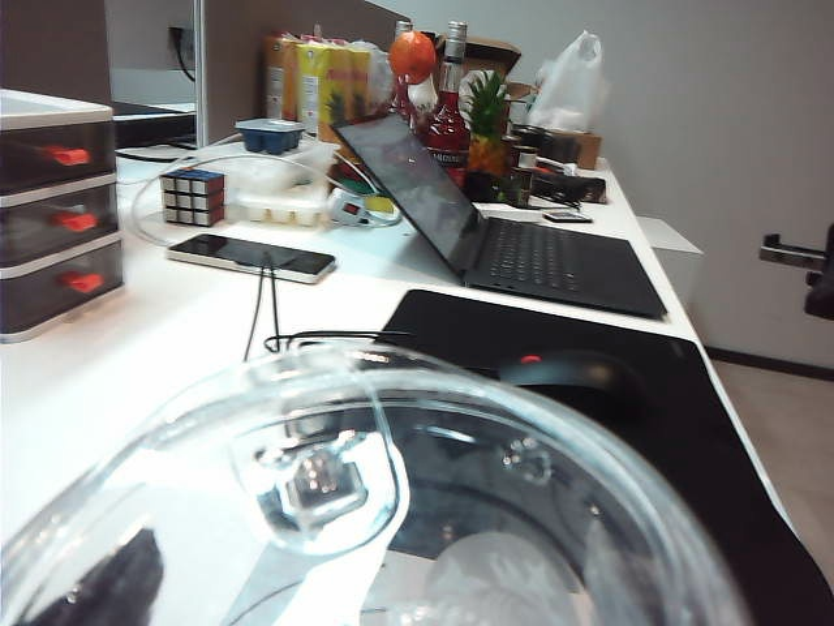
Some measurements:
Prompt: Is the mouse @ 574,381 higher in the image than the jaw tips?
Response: Yes.

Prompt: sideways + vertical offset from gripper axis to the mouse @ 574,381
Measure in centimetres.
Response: The gripper should go 11 centimetres right and 17 centimetres down.

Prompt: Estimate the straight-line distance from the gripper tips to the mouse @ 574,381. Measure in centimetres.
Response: Close to 35 centimetres.

